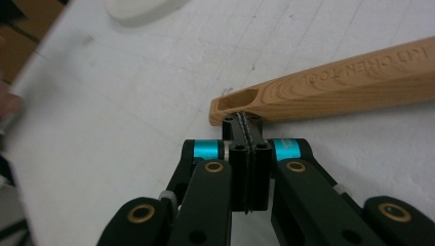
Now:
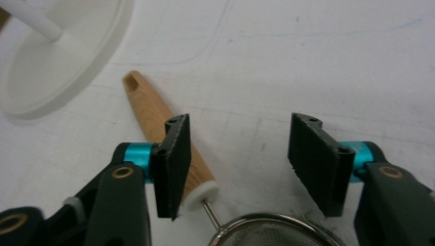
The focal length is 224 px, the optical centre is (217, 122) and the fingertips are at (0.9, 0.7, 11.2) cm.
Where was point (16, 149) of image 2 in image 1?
[124, 54]
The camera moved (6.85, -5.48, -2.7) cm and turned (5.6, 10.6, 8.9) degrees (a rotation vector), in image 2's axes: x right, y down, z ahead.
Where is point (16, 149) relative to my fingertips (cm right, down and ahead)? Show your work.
Same point in image 1: (124, 54)
Lens distortion: small
Without the rotation = (124, 54) rotated by (-5.6, -10.6, -8.9) degrees = (65, 91)
Disparity in y = 91 - 149 = -58 px
Pixels from centre = 91 - 122 = -31 px
Depth = (focal length * move down - pixels from centre * move ahead) / disparity = (224 * (-5.48) - (-31) * (-2.7)) / (-58) = (-1227.52 - 83.7) / (-58) = -1311.22 / (-58) = 22.6 cm
Right of the camera ≈ -20.5 cm
Down from the camera ≈ 2.7 cm
From the fingertips = (right, down, depth) - fingertips = (-20.5, 2.7, 22.6) - (0.9, 0.7, 11.2) = (-21.4, 2.0, 11.4) cm
Is that point where the fingertips would close? no
